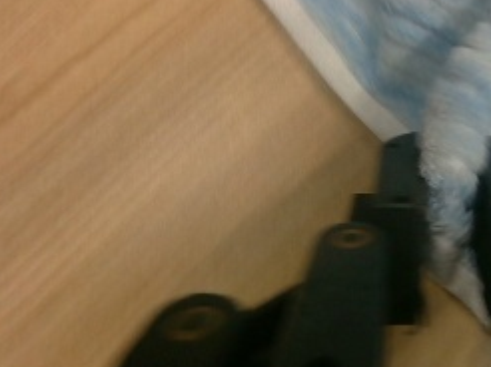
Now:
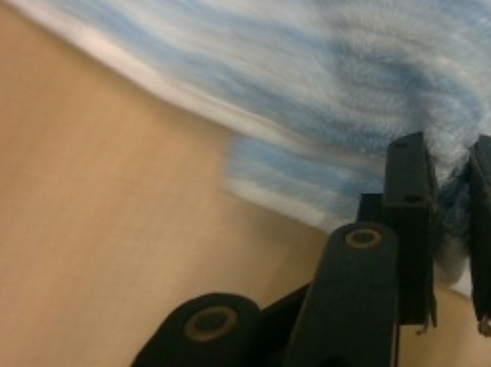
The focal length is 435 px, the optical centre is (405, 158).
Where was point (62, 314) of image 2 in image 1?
out of view
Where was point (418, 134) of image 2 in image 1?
moved
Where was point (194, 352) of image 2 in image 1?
on the gripper
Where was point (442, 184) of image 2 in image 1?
moved
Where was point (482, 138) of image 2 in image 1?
moved
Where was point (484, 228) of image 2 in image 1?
on the gripper
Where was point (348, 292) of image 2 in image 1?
on the gripper
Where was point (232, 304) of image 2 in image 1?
on the gripper
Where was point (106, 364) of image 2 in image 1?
out of view
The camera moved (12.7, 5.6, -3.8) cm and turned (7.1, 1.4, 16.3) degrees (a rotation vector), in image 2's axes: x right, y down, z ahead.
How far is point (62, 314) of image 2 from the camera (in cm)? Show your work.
Match in image 1: out of view, so can't triangulate
Depth ~ 13.8 cm
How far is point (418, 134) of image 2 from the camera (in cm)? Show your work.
Match in image 1: it moved, so can't triangulate
Depth ~ 11.4 cm
